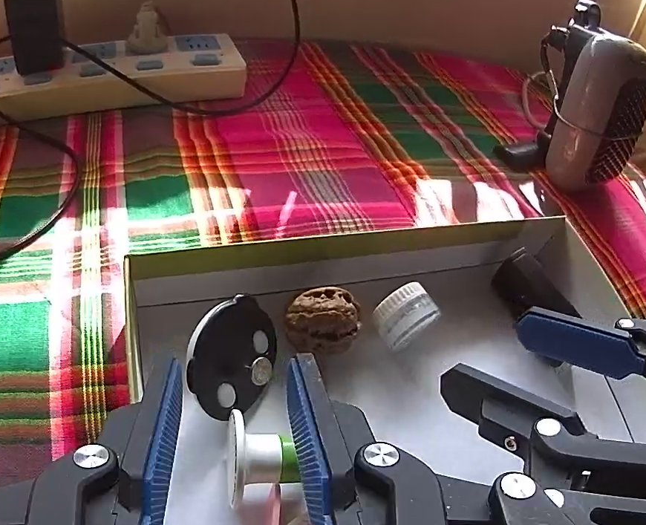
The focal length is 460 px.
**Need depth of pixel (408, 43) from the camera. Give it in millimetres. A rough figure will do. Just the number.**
478

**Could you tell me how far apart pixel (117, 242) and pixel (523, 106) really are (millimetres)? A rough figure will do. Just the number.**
428

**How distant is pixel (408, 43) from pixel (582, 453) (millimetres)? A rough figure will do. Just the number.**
481

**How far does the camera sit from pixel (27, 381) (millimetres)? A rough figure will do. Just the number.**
154

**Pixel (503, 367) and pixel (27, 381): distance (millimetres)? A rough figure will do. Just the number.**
217

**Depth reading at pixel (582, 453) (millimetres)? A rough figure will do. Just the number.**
101

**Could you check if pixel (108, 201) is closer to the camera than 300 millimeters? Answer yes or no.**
yes

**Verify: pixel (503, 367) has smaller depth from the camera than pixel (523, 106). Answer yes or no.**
yes

